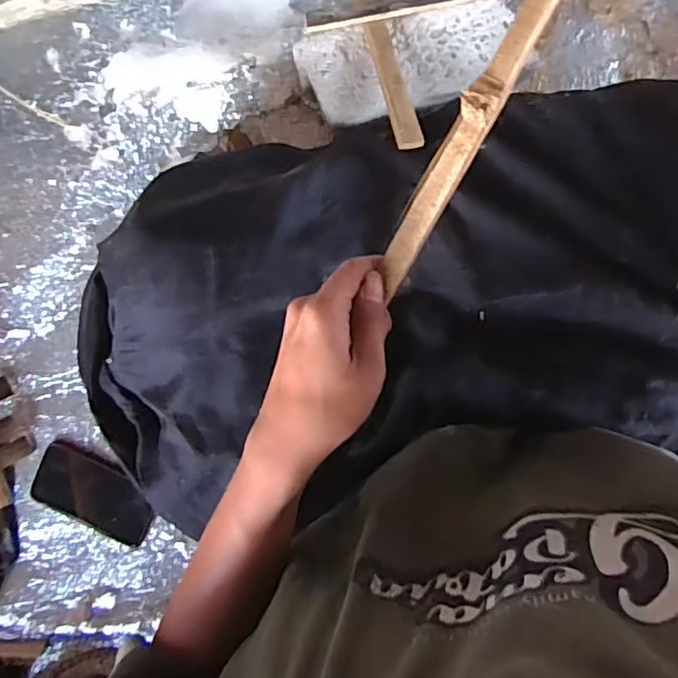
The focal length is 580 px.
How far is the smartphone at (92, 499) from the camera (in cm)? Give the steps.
Edge pixels: (39, 464), (152, 521)
Actual size across the view ~ 16.1 cm
Size in the image = sqrt((152 - 39)**2 + (521 - 464)**2) = 127 px
Depth = focal length * actual size / size in the image = 580 * 16.1 / 127 = 73.5 cm
